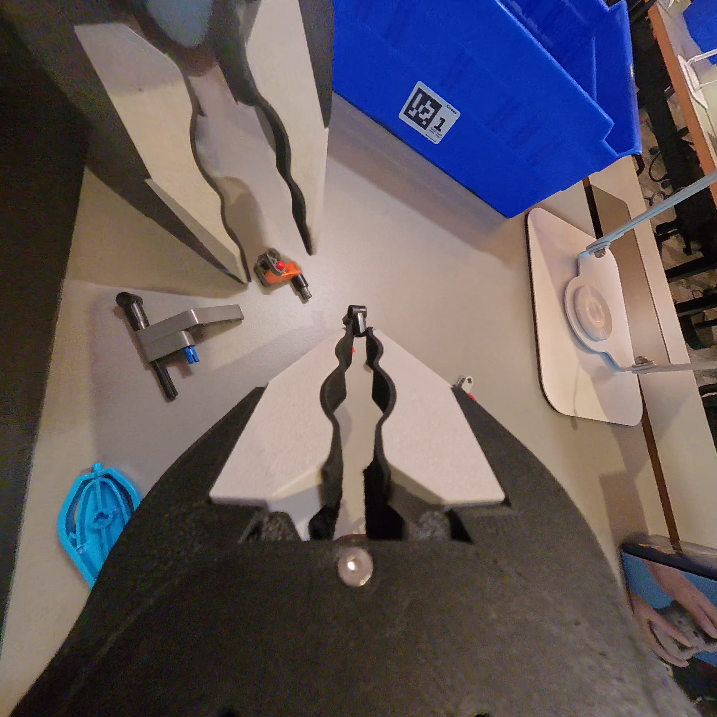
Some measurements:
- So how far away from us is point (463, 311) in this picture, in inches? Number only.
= 10.0
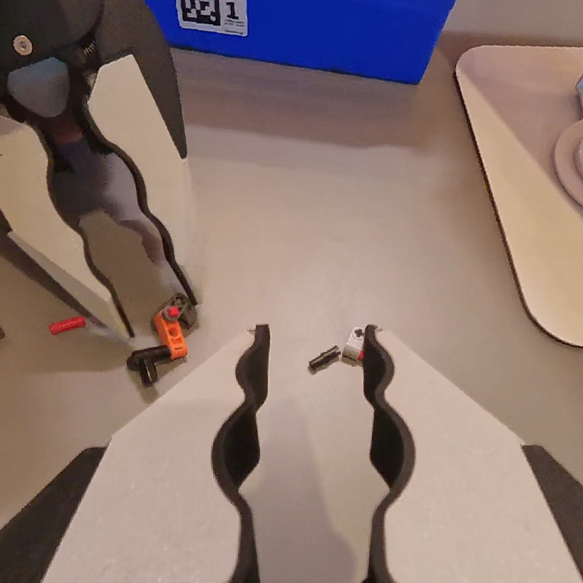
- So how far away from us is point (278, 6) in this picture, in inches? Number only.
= 14.0
